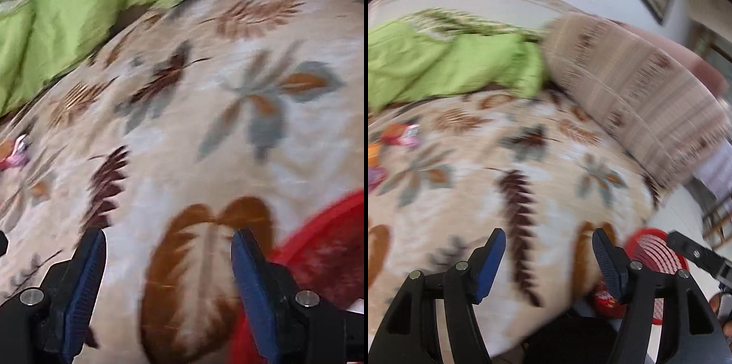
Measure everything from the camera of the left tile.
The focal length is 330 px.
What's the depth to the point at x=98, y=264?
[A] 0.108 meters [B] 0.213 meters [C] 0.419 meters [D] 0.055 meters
A
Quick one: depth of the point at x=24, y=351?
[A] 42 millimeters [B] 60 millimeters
B
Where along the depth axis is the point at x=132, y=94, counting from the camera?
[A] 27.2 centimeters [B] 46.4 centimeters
B
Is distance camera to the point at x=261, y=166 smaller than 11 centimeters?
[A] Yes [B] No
B
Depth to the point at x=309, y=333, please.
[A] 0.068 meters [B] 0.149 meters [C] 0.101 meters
A
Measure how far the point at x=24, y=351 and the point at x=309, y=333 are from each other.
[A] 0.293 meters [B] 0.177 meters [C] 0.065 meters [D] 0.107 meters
C
